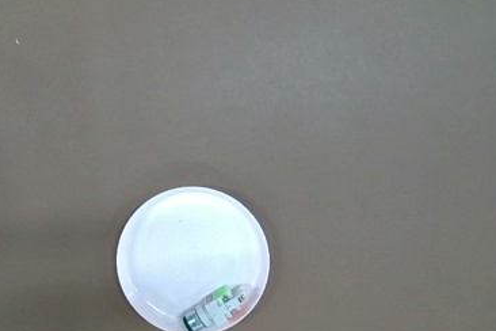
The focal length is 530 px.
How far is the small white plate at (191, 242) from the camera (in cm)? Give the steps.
Physical size ≈ 18.4 cm
Edges: (117, 261), (269, 261)
Size in the image = 269 - 117 = 152 px
Distance from the camera = focal length * physical size / size in the image = 530 * 18.4 / 152 = 64.2 cm
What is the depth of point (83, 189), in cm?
64.4
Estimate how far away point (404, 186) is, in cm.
62.7
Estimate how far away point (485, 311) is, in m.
0.645
